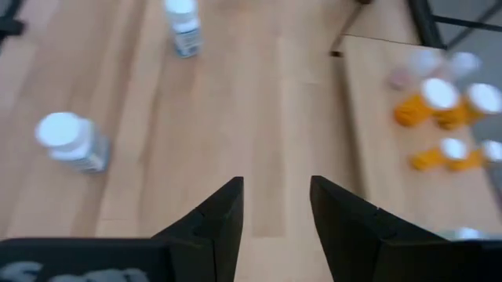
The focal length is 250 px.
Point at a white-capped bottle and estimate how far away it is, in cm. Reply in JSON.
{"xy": [67, 133], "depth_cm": 25.8}
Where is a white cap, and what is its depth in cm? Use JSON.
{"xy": [483, 93], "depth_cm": 33.4}
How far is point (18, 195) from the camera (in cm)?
30.2
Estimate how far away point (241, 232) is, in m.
0.09
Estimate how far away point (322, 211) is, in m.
0.09
